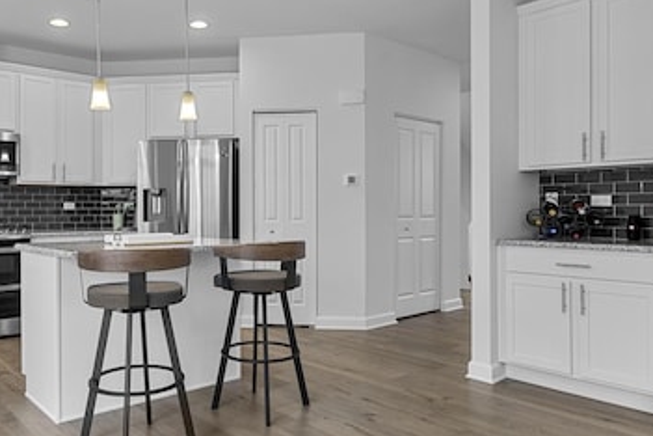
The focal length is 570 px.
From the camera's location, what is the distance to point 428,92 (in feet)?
19.9

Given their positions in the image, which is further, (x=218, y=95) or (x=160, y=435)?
(x=218, y=95)

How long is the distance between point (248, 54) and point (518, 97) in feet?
7.93

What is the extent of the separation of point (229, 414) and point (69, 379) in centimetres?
85

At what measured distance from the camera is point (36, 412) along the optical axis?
2862 millimetres

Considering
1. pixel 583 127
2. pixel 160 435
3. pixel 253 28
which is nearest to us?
pixel 160 435

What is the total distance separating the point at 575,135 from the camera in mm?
3814

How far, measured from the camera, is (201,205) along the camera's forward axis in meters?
5.16

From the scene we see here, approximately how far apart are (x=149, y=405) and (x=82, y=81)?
364 centimetres

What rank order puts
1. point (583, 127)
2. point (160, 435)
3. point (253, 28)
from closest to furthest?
point (160, 435) → point (583, 127) → point (253, 28)

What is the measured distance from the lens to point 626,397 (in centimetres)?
345

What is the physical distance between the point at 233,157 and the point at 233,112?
1.68 feet

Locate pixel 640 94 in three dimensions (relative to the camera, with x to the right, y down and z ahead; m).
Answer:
(1.75, -0.71, 3.58)

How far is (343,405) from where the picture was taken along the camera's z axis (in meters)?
3.22

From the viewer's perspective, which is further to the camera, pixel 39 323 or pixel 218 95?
pixel 218 95

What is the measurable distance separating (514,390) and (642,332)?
771mm

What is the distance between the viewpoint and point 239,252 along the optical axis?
2874 mm

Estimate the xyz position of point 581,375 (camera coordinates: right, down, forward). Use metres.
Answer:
(1.41, 0.89, 3.55)

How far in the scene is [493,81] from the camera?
12.7 ft

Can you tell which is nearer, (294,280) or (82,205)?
(294,280)

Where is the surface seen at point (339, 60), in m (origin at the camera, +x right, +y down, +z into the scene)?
(0.09, -1.42, 5.22)

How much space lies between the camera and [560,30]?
12.6ft

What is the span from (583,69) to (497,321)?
1.63 m
